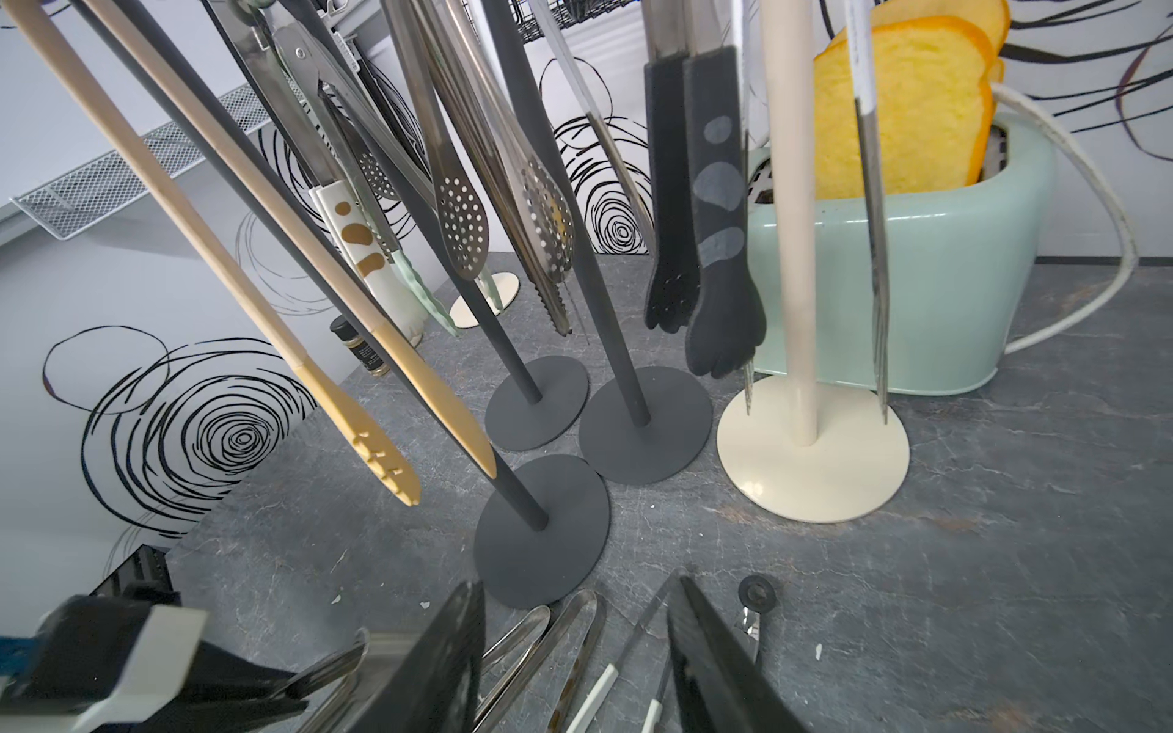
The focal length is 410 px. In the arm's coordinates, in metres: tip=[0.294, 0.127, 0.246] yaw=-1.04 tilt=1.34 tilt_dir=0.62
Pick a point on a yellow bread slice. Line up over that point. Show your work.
Yellow bread slice: pixel (935, 54)
Spot straight below the gripper: below the image
Error right in the image: about 0.216 m
Error up in the image: about 0.245 m
Image right, in the arm's axes = (cos(yaw), sin(yaw)) = (cos(-1.04), sin(-1.04)) = (0.506, -0.862)
Image up, in the arm's axes = (-sin(yaw), cos(yaw)) = (0.862, 0.506)
Move = error right * image right + error up * image up = 0.216 * (0.506, -0.862) + 0.245 * (0.862, 0.506) = (0.320, -0.062) m
New position = tip + move = (0.294, 0.127) + (0.320, -0.062) = (0.614, 0.065) m
Distance to move = sqrt(0.320^2 + (-0.062)^2) = 0.326 m
Already lined up (within 0.02 m)? 0.326 >= 0.02, so no
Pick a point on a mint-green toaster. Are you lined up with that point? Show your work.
Mint-green toaster: pixel (963, 237)
Spot straight below the gripper: below the image
Error right in the image: about 0.212 m
Error up in the image: about 0.191 m
Image right, in the arm's axes = (cos(yaw), sin(yaw)) = (cos(-1.04), sin(-1.04)) = (0.506, -0.862)
Image up, in the arm's axes = (-sin(yaw), cos(yaw)) = (0.862, 0.506)
Move = error right * image right + error up * image up = 0.212 * (0.506, -0.862) + 0.191 * (0.862, 0.506) = (0.272, -0.086) m
New position = tip + move = (0.294, 0.127) + (0.272, -0.086) = (0.566, 0.041) m
Distance to move = sqrt(0.272^2 + (-0.086)^2) = 0.285 m
Lined up (within 0.02 m)? 0.285 >= 0.02, so no
